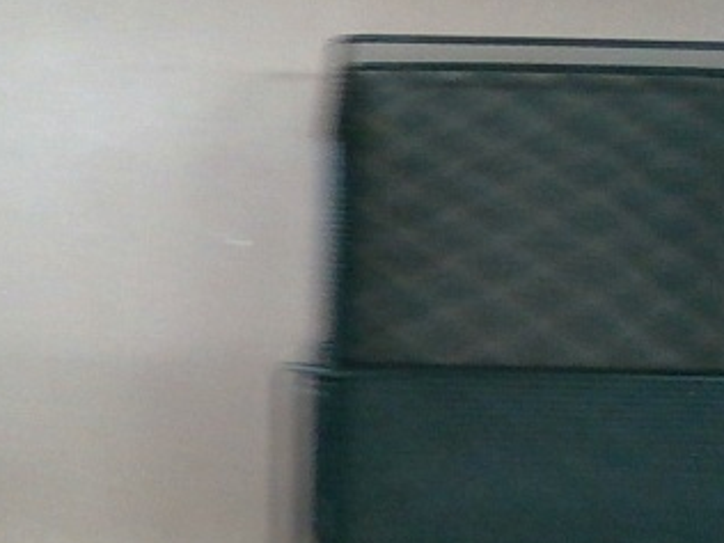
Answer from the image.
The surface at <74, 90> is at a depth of 0.462 m.
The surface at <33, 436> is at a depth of 0.469 m.
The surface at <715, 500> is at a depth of 0.456 m.
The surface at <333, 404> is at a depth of 0.326 m.
